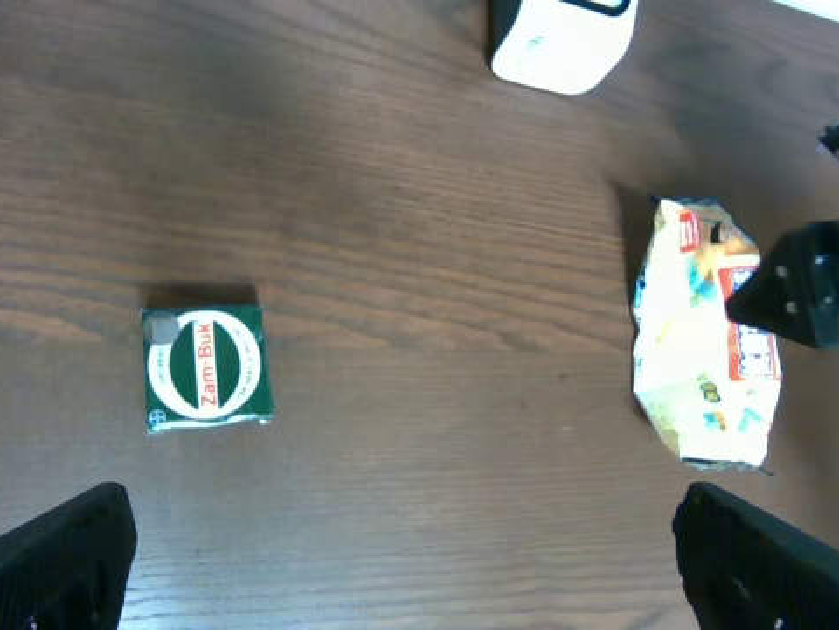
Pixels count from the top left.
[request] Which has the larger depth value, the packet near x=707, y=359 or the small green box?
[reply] packet
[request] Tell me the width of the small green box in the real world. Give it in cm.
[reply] 6.0
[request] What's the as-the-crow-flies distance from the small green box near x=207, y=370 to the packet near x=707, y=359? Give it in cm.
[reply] 32.4
